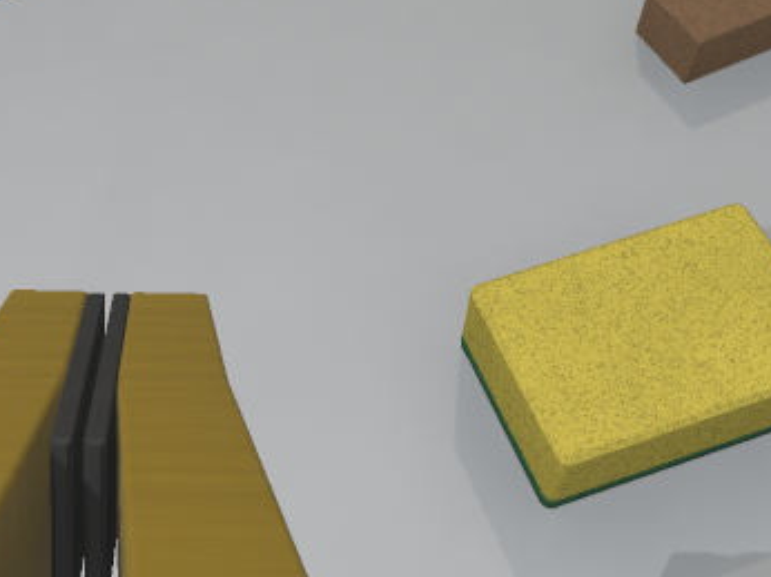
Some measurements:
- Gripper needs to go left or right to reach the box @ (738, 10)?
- Right.
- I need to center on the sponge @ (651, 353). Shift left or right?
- Right.
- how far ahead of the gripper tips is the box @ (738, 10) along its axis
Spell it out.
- Thirty-three centimetres.
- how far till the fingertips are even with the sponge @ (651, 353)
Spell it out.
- Twenty centimetres.
